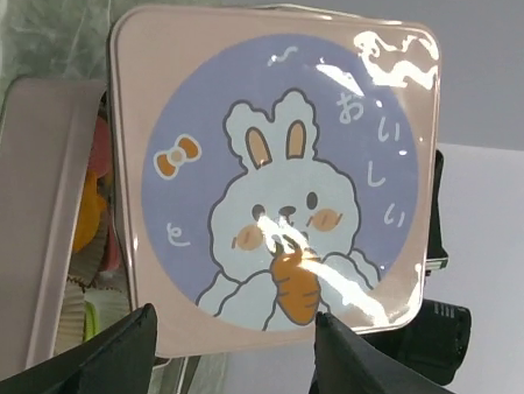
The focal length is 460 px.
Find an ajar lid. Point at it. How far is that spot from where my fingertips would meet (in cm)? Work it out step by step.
Where the fingertips would meet: at (234, 319), depth ≈ 14.9 cm
Ajar lid: at (273, 128), depth ≈ 23.4 cm
Forward = object depth - fingertip depth = 23.4 - 14.9 = 8.5 cm
Right of the fingertips ≈ 1.7 cm
Down from the fingertips ≈ -8.8 cm
Total distance = sqrt(forward^2 + right^2 + down^2) = sqrt(8.5^2 + 1.7^2 + (-8.8)^2) = 12.4 cm
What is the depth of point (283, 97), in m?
0.235
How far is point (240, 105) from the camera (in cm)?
22.9
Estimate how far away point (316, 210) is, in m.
0.255
